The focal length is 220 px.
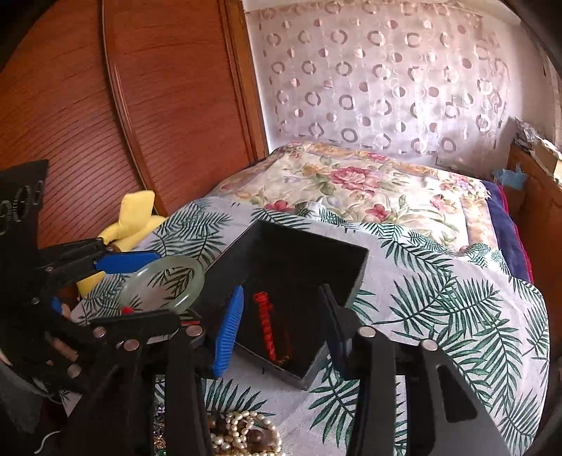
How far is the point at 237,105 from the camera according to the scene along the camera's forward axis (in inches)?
42.77

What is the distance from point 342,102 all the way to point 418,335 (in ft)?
6.527

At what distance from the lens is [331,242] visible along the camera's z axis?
7.86 inches

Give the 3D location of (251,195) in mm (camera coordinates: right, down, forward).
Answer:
(-119, -173, 896)

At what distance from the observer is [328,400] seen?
0.456 feet

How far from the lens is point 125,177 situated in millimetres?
700

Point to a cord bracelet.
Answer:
(266, 326)

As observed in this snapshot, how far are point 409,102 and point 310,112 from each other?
94.8cm

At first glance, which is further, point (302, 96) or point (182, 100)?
point (302, 96)

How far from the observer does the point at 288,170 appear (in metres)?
1.092

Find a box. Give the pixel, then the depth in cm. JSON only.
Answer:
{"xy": [299, 274], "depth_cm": 23.1}

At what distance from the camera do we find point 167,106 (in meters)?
0.730

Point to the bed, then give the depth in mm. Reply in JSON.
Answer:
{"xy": [456, 298], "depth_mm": 176}

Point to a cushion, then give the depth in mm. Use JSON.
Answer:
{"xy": [133, 218], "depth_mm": 533}

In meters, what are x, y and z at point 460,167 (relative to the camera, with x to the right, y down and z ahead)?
(1.575, -0.605, 1.324)

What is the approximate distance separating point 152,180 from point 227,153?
1.603 ft

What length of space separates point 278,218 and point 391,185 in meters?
0.811

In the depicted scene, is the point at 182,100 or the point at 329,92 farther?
the point at 329,92

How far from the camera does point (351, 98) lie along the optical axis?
154.2 cm

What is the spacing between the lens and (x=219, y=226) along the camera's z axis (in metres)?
0.349

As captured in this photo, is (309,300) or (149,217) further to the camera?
(149,217)
